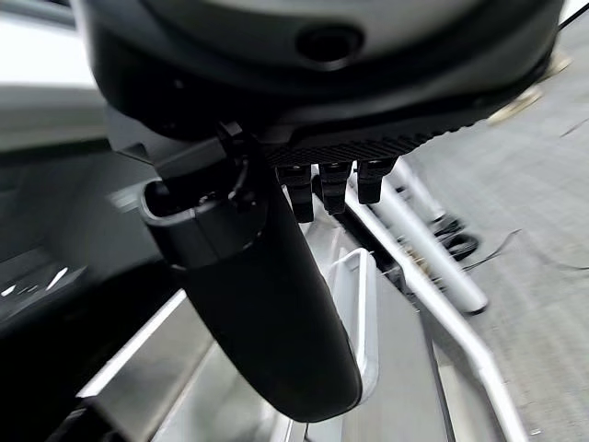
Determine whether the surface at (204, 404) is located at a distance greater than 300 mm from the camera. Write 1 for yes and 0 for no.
0
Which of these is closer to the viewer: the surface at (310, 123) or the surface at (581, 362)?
surface at (310, 123)
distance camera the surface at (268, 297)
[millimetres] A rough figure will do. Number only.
63
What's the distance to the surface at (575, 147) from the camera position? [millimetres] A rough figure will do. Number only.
987
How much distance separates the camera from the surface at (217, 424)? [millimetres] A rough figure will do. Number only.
142
